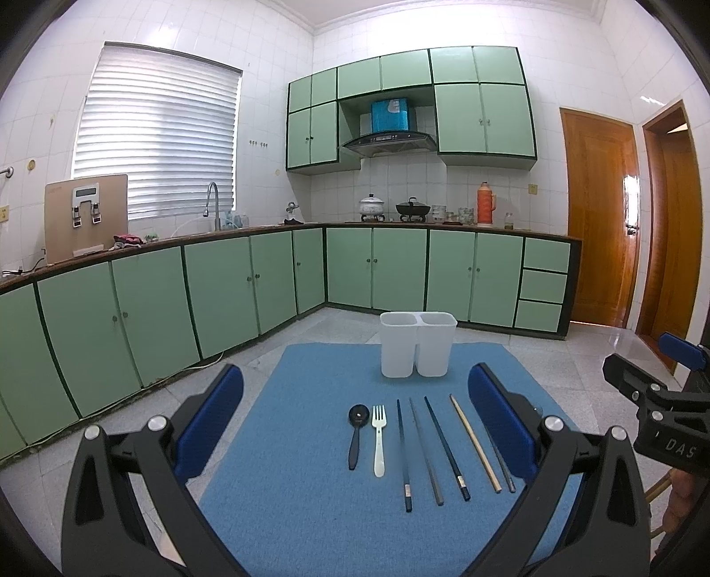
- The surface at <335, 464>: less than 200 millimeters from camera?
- No
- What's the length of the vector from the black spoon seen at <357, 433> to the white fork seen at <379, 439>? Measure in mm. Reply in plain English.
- Best guess: 36 millimeters.
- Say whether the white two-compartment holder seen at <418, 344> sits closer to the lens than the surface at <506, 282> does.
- Yes
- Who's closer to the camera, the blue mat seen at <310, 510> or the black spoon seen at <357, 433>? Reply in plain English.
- It looks like the blue mat is nearer.
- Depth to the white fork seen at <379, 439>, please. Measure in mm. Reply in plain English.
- I'd estimate 370 millimeters.
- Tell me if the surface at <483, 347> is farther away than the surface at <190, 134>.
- No
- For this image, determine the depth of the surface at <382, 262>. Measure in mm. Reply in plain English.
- That's 2231 millimeters.
